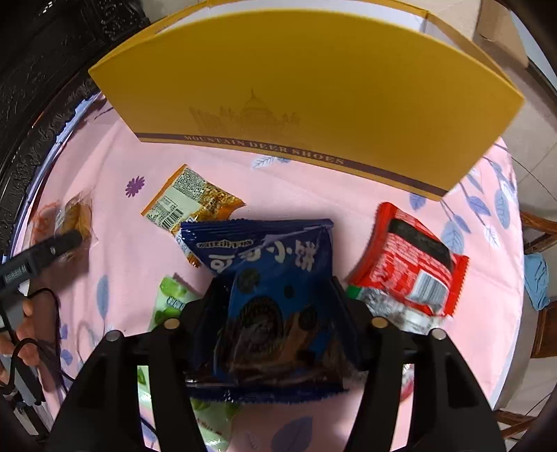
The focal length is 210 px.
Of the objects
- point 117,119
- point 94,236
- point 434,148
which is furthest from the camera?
point 117,119

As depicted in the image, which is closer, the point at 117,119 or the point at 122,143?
the point at 122,143

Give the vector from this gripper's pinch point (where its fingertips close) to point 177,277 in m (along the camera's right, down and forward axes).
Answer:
(-0.074, 0.000, 0.013)

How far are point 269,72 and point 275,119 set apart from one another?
0.122ft

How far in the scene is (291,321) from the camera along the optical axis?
0.099 m

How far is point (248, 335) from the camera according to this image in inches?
3.66

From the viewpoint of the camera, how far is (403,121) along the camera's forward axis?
0.304ft

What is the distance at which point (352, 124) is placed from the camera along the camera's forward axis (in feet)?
0.364

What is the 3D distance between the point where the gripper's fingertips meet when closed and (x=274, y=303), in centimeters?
3.2

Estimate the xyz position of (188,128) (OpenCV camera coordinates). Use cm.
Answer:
(-7.6, -8.7, 16.2)

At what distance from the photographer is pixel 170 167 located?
0.183 metres

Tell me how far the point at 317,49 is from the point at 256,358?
0.498ft

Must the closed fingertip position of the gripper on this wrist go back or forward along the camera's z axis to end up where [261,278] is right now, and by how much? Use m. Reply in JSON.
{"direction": "back", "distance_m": 0.033}

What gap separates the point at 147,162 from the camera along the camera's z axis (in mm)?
192

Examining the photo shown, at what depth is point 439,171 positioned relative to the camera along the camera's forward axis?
4.45 inches

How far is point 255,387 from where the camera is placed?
0.090 meters

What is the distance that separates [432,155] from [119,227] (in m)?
0.261

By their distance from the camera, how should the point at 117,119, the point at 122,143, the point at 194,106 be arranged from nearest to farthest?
the point at 194,106 → the point at 122,143 → the point at 117,119

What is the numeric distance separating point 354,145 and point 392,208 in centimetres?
4.8

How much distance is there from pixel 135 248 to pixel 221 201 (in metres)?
0.090

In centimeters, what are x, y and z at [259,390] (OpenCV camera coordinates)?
(-0.9, 8.7, 9.0)

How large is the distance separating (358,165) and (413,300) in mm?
100

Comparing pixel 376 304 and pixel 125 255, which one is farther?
pixel 125 255

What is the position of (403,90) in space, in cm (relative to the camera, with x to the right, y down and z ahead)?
(6.2, -6.7, 7.5)

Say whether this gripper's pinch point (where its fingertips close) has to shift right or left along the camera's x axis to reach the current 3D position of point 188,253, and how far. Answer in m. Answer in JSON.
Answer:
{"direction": "left", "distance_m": 0.065}

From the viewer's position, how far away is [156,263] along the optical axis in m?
0.148
